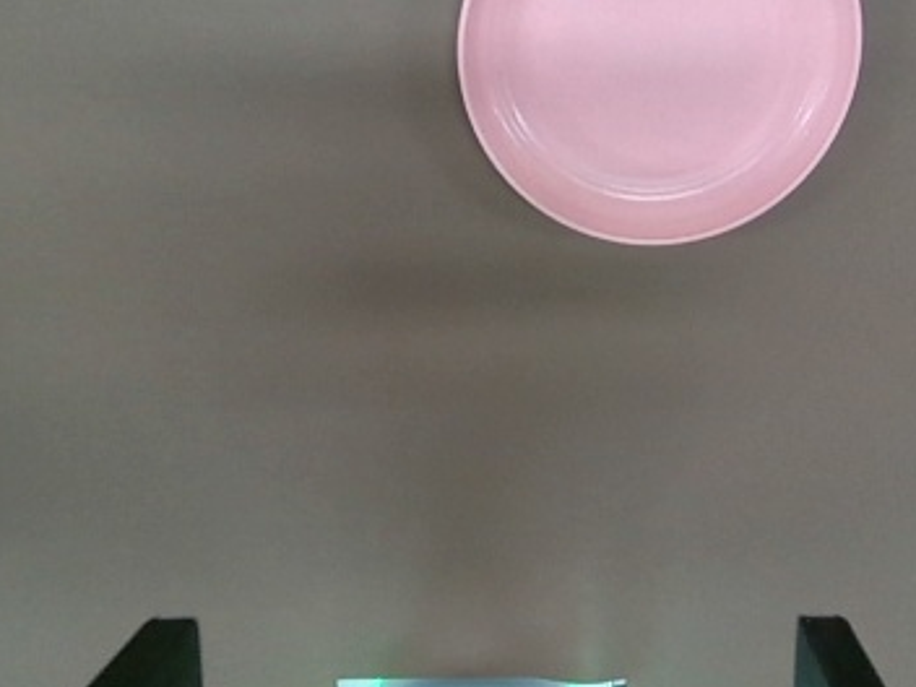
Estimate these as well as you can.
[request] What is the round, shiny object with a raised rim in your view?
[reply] A plate
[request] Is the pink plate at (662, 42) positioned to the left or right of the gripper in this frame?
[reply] right
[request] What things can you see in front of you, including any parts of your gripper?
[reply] A plate, a plain surface, two dark gripper fingers, and a shiny strip at the bottom edge
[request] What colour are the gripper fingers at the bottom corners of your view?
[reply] Black
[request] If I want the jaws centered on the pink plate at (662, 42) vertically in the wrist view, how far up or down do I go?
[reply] 14 cm up
